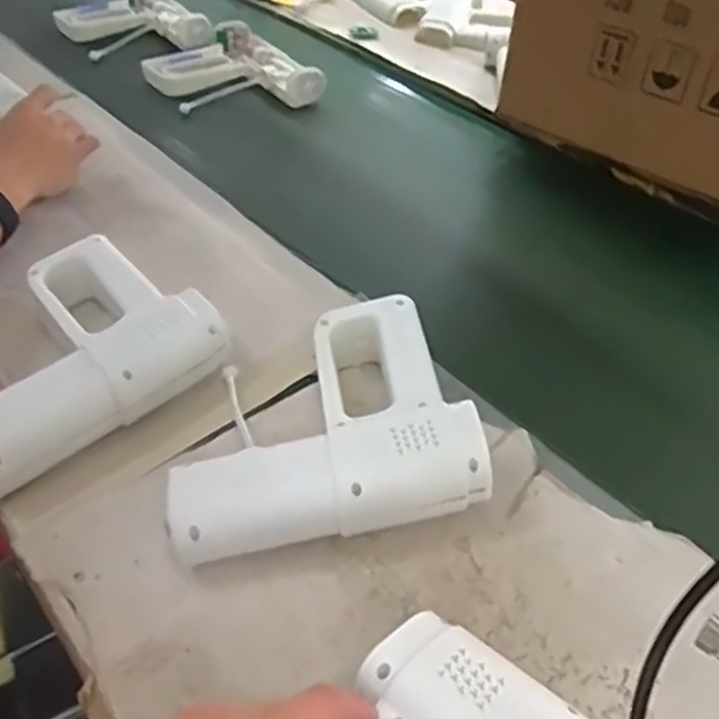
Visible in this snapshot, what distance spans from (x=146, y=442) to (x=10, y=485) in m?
0.100

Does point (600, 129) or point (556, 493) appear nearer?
point (556, 493)

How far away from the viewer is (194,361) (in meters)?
0.597

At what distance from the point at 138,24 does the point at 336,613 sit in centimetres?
111.8

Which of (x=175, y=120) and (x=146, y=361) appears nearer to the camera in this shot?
(x=146, y=361)

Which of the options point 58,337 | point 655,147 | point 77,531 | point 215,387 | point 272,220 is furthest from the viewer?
point 272,220

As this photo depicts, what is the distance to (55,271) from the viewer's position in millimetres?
677

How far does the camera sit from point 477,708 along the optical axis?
377 mm

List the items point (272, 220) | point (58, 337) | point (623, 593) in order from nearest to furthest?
point (623, 593) → point (58, 337) → point (272, 220)

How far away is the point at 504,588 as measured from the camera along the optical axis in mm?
492

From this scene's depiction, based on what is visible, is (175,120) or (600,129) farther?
(175,120)

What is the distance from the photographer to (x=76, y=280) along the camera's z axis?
699 mm

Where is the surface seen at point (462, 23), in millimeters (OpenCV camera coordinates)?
(171, -559, 1258)

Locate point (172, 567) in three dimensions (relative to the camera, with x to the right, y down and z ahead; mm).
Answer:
(-124, 137, 504)

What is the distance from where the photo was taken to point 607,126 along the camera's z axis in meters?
0.852

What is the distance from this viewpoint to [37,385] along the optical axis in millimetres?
559

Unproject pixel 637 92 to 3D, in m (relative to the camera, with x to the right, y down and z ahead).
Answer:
(0.293, -0.282, 0.805)

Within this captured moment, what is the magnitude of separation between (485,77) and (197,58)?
1.462ft

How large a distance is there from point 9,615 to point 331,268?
0.739 m

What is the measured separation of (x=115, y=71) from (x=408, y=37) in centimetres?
49.1

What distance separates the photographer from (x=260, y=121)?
1094mm

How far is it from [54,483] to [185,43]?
0.945 m

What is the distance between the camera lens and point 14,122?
30.92 inches
